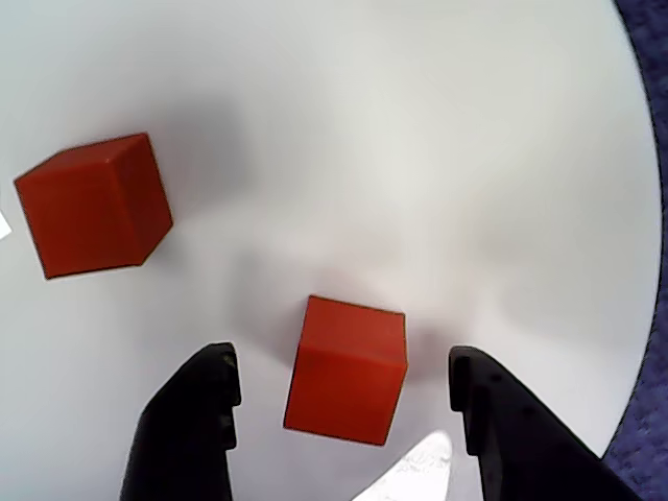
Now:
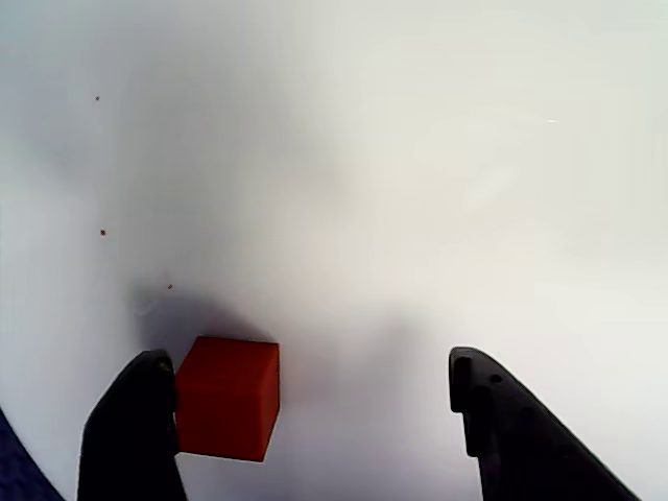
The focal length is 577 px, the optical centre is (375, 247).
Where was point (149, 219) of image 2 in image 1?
out of view
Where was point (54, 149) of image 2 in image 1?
out of view
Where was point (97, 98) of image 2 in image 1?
out of view
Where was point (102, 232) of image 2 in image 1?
out of view
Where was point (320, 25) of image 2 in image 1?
out of view
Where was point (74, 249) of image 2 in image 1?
out of view
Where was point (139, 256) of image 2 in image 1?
out of view
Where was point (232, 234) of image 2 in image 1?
out of view
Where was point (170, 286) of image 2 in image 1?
out of view
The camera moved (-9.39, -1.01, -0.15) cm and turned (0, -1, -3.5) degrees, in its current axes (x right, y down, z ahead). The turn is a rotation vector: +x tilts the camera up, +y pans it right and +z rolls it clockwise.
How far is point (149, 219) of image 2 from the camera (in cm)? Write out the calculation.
In image 1: out of view, so can't triangulate
Depth by eye: about 13.6 cm
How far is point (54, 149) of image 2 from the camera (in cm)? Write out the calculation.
In image 1: out of view, so can't triangulate
Depth by eye: about 12.9 cm
